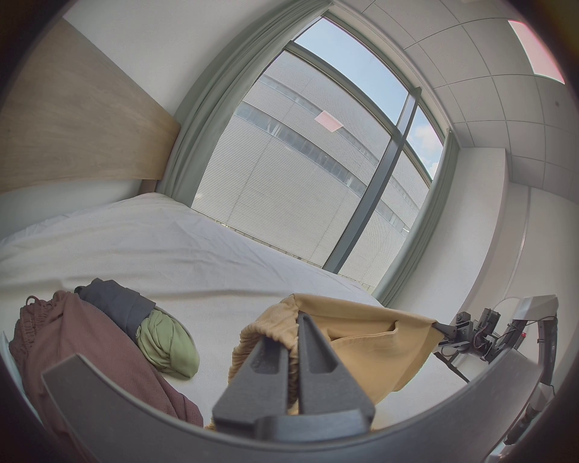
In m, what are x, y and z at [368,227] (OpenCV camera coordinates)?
(0.795, -0.045, 1.458)

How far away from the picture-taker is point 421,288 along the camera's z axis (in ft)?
4.79

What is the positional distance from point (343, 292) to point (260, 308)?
738 mm

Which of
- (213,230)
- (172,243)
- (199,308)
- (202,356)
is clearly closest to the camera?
(202,356)

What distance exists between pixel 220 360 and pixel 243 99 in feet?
4.85

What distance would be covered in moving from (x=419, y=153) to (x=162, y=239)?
8.189ft

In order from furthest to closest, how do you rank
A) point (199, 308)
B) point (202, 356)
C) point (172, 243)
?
point (172, 243), point (199, 308), point (202, 356)

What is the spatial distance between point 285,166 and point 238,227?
0.61m

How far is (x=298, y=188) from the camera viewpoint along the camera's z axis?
4.143ft

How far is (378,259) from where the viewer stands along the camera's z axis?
1624 millimetres

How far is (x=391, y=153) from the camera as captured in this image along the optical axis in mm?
1336

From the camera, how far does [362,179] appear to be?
56.03 inches

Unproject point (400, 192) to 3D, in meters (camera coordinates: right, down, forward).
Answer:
(1.234, -0.434, 1.491)

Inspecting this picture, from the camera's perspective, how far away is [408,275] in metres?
1.60

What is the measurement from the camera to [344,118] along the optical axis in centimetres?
119.8

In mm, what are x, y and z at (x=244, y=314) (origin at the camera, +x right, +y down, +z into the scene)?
(-128, 234, 402)

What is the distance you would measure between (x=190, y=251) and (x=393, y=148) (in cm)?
191.9

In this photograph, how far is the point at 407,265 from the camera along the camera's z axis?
1.58m

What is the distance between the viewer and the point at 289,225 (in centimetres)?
133.1

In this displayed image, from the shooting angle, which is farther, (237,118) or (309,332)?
(237,118)

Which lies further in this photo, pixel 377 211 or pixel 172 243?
pixel 377 211

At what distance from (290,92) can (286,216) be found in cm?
105.6

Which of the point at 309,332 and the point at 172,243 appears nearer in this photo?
the point at 309,332
